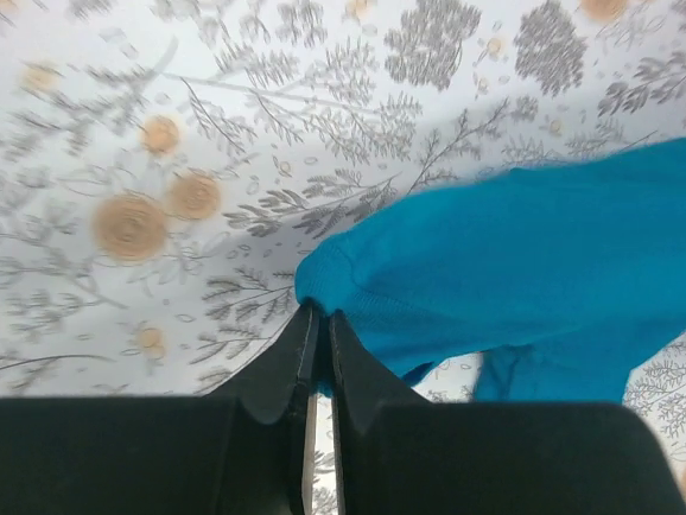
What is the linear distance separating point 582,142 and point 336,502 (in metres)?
0.352

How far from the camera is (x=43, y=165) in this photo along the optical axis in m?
0.246

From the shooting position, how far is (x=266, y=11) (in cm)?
27.1

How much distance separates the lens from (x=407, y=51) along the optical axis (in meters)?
0.298

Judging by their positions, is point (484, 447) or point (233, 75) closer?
point (484, 447)

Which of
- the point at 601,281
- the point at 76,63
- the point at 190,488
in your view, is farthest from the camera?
the point at 601,281

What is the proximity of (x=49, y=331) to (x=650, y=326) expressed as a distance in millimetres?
409

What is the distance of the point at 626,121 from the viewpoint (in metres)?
0.352

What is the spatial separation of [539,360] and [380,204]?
0.165m

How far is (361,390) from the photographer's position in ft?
0.264

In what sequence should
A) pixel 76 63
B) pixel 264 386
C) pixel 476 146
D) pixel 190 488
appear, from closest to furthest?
pixel 190 488 < pixel 264 386 < pixel 76 63 < pixel 476 146

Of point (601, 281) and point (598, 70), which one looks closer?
point (601, 281)

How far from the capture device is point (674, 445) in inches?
15.92

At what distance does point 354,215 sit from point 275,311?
7.9 centimetres

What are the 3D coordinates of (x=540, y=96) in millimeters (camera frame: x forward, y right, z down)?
(329, 138, -112)

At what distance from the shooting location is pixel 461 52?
1.014 ft

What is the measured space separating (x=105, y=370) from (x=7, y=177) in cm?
12.0

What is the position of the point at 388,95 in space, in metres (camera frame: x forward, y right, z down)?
(0.298, 0.029, -0.103)

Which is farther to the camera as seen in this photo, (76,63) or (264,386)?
(76,63)

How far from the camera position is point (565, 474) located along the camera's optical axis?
0.030 m

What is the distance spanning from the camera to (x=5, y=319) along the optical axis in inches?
9.79

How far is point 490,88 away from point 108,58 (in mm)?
239

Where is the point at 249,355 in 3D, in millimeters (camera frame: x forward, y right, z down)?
(290, -59, 62)
